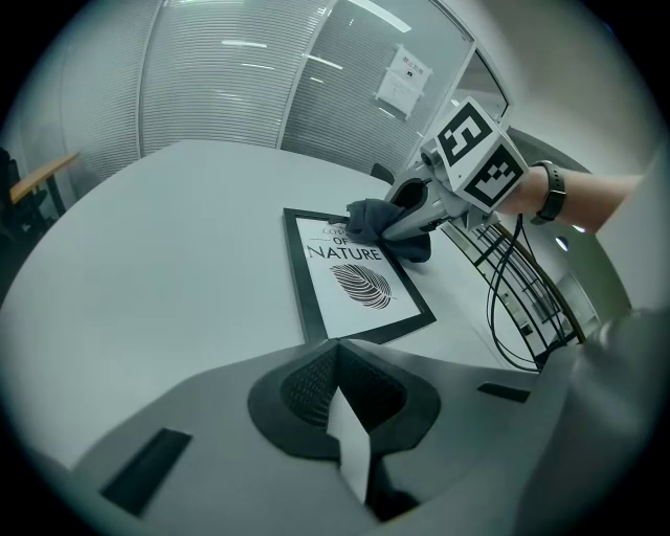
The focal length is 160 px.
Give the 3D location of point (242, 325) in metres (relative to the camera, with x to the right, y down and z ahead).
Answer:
(-0.068, 0.042, 0.100)

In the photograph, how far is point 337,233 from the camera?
0.730 ft

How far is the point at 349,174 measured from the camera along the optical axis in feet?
1.865

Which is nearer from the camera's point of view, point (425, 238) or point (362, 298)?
point (362, 298)

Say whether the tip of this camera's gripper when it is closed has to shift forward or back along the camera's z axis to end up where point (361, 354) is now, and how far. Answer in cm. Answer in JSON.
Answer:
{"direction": "back", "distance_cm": 2.4}

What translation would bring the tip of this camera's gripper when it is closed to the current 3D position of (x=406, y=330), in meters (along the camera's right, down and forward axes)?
(0.062, 0.011, 0.035)

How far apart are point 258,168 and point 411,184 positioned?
0.339 meters

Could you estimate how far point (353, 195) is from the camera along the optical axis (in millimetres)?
388

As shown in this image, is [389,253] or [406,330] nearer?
[406,330]

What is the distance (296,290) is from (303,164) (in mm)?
480

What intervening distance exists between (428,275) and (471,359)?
0.145 m

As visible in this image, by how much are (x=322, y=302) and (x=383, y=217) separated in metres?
0.144

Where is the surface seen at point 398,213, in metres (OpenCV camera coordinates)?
(0.086, -0.075, 0.208)

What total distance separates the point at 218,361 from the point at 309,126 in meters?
1.306

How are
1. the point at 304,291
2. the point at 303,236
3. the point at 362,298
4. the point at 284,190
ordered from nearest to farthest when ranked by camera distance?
the point at 304,291, the point at 362,298, the point at 303,236, the point at 284,190

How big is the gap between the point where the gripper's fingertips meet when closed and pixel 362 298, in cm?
5.2

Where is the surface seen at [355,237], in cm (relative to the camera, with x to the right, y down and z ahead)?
(2.6, -4.1, 21.9)

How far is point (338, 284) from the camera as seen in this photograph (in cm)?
15.7

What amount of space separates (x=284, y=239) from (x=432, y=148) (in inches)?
7.94

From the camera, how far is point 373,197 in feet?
1.465

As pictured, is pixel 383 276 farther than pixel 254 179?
No

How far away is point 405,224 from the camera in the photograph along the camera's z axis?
0.629ft

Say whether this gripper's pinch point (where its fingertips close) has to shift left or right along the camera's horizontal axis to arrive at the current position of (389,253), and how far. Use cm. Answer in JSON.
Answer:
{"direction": "right", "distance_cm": 7.4}

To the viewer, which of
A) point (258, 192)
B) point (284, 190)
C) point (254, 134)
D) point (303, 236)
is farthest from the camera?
point (254, 134)

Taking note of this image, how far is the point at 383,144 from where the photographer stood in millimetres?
1112

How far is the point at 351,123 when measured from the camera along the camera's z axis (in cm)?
92.3

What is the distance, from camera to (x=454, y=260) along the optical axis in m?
0.365
